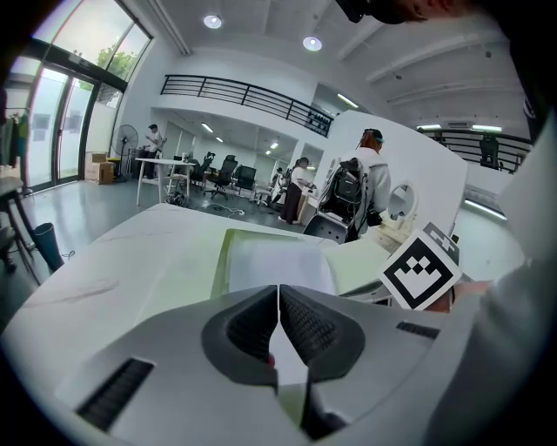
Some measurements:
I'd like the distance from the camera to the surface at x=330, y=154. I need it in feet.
13.5 feet.
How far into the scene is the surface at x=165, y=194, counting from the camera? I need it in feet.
8.1 feet.
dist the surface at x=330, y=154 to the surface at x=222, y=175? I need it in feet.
11.7 feet.
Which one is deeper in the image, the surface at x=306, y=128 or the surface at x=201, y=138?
The surface at x=201, y=138.
